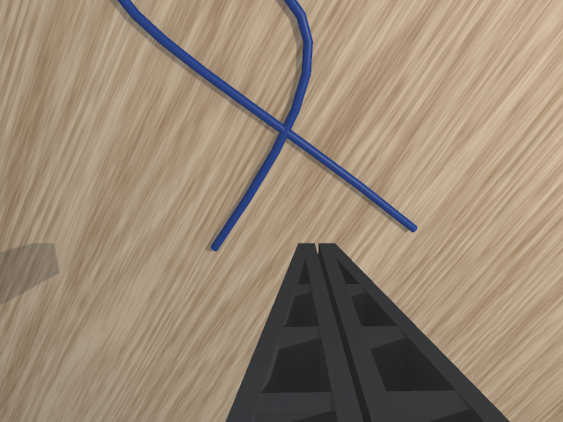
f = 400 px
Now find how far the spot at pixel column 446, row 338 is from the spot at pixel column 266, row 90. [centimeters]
20.9 cm
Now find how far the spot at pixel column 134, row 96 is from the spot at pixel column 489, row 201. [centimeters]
21.0 cm
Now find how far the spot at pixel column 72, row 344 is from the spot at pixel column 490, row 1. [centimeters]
31.5 cm
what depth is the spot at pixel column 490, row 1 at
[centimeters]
19.5 cm
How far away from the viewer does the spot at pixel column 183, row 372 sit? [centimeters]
27.9 cm
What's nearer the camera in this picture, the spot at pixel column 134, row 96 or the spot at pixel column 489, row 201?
The spot at pixel column 134, row 96
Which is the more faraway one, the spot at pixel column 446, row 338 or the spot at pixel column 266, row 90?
The spot at pixel column 446, row 338
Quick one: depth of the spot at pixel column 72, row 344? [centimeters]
26.4 cm
